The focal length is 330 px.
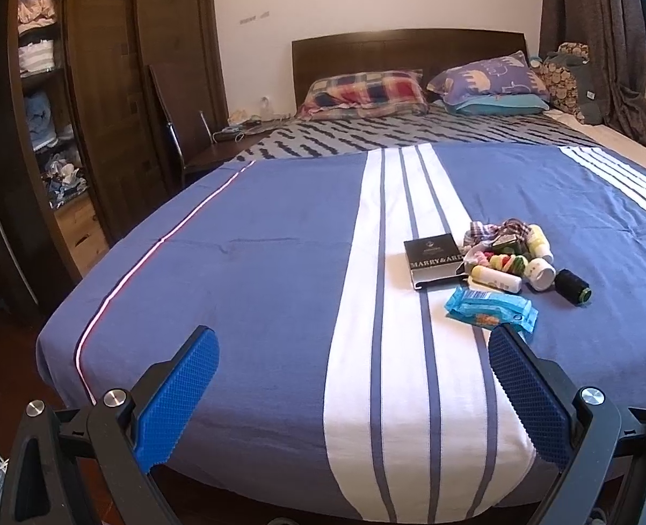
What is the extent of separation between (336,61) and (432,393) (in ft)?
6.58

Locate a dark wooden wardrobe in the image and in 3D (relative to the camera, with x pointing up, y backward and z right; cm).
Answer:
[103,102], at (68.5, -113.4, -102.5)

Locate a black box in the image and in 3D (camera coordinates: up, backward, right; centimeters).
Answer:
[434,259], at (0.2, -41.4, 14.4)

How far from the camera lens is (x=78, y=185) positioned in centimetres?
115.5

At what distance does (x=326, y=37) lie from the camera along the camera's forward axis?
171.1 centimetres

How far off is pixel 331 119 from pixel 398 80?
1.333 feet

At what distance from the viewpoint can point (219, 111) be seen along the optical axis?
2084 mm

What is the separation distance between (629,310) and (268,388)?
0.43 m

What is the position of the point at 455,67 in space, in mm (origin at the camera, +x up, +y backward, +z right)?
(1166, -1621, 775)

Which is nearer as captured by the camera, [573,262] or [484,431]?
[484,431]

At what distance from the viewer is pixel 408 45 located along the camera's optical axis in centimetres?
162.9

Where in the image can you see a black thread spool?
[573, 286]

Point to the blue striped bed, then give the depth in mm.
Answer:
(259, 275), 488 mm

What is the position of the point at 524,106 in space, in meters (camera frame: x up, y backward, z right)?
(0.794, -1.335, 1.031)

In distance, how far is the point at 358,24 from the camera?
5.468ft

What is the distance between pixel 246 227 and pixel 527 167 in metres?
0.70

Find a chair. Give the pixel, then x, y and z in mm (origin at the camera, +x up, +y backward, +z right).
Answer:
[178, 140], at (619, -1542, -779)

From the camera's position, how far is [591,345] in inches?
10.07

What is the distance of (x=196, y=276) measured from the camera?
507 mm

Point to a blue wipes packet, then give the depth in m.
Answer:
[490, 310], 0.308 m

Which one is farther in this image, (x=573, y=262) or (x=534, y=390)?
(x=573, y=262)

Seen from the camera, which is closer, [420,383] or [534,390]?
[534,390]

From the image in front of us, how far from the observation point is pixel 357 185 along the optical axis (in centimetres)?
75.0
